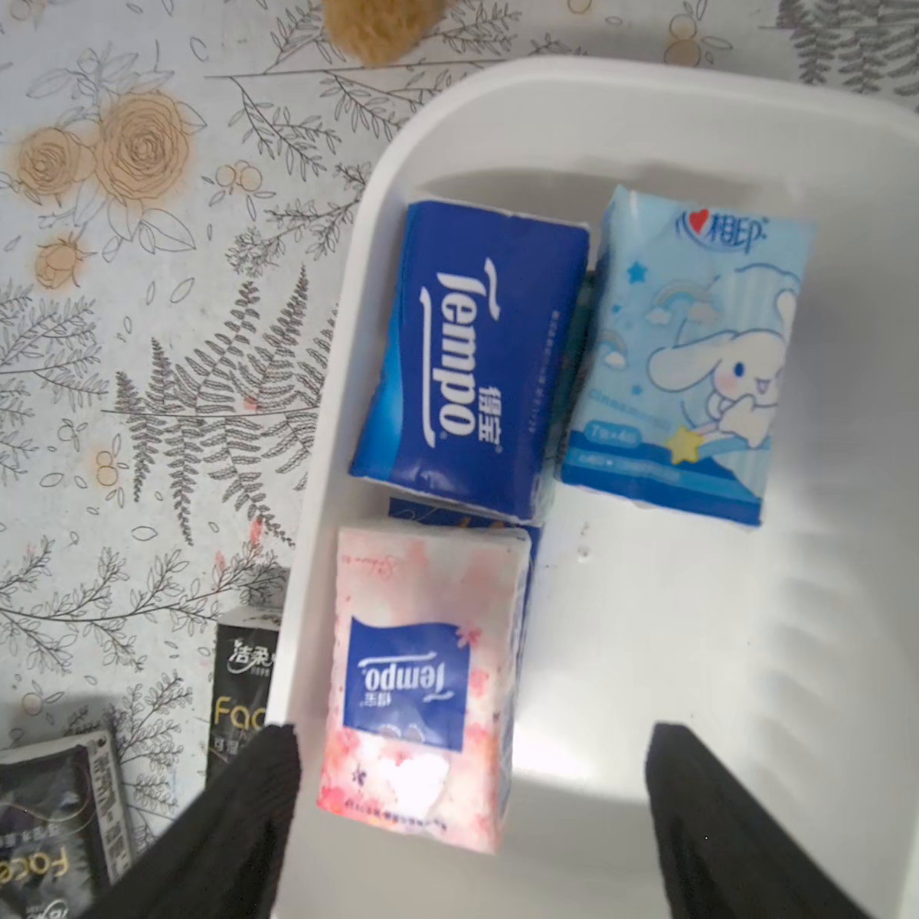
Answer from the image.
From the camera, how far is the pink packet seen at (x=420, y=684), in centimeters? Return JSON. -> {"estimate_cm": 13}
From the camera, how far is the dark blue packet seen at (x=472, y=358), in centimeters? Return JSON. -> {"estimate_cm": 13}
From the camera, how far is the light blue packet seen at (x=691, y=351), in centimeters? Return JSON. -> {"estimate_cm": 13}
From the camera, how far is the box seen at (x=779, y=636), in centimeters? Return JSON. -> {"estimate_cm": 18}
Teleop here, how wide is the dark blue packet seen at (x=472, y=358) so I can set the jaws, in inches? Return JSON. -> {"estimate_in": 2}
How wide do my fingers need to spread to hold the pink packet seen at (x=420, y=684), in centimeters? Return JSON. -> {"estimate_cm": 5}
